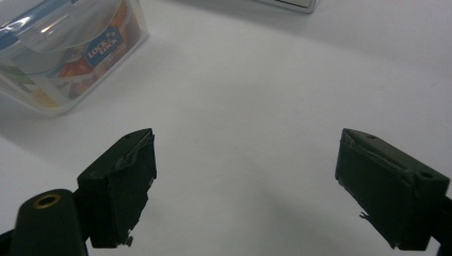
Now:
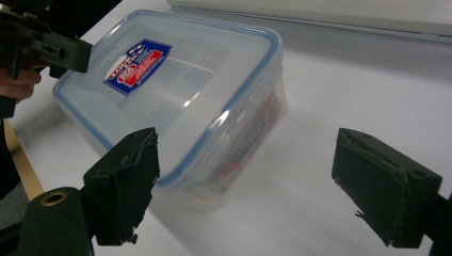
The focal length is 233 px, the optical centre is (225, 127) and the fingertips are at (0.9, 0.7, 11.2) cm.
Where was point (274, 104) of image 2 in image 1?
[132, 20]
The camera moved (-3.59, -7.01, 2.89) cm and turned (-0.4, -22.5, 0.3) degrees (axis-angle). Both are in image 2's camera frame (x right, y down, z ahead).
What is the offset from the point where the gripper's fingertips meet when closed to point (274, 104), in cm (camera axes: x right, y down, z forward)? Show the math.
Match in image 1: (132, 20)
Lens distortion: small
Without the rotation = (132, 20) rotated by (0.4, 22.5, -0.3) degrees = (227, 26)
Disparity in y = 26 - 104 = -78 px
Pixels from centre = 26 - 127 = -101 px
Depth = (focal length · move down - pixels from centre · move ahead) / disparity = (233 · (-7.01) - (-101) · 2.89) / (-78) = (-1633.33 - (-291.89)) / (-78) = -1341.44 / (-78) = 17.2 cm
Right of the camera = (x - centre x) · depth / focal length = (274 - 225) · 17.2 / 233 = 3.6 cm
Down from the camera = (y - centre y) · depth / focal length = (104 - 127) · 17.2 / 233 = -1.7 cm
Offset = (right, down, depth) - fingertips = (3.6, -1.7, 17.2) - (0.9, 0.7, 11.2) = (2.7, -2.4, 6.0) cm
Would closing now pinch that exact spot? no
